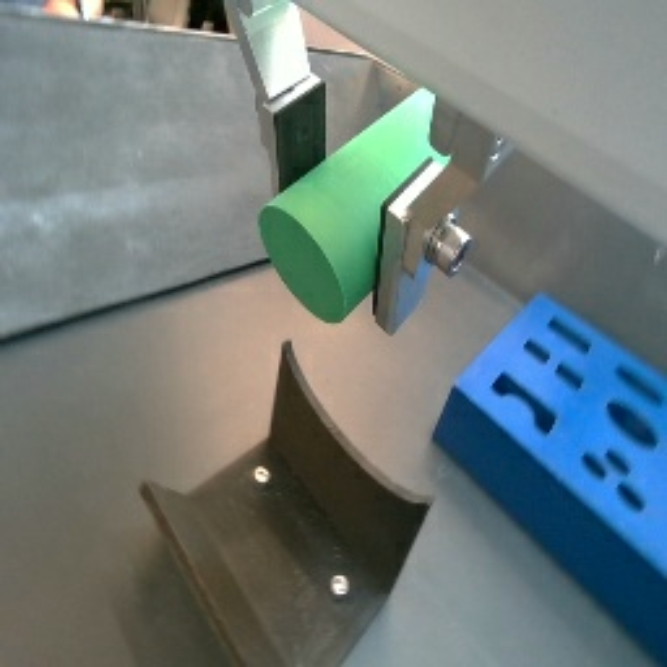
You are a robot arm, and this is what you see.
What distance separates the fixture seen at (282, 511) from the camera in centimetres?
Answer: 27.2
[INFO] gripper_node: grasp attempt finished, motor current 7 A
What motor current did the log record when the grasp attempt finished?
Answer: The log recorded a motor current of 7 A.
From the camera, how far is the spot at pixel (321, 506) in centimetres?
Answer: 28.1
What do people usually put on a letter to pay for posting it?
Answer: A postage stamp
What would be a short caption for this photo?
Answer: Gripper holding a green rounded part
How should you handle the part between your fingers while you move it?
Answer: Keep a firm, steady grip on it so that its smooth surface doesn't slip out.
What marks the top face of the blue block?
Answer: It has a number of cut-out holes in different shapes, including ovals and rectangles.
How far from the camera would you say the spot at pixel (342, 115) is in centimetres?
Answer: 60.0
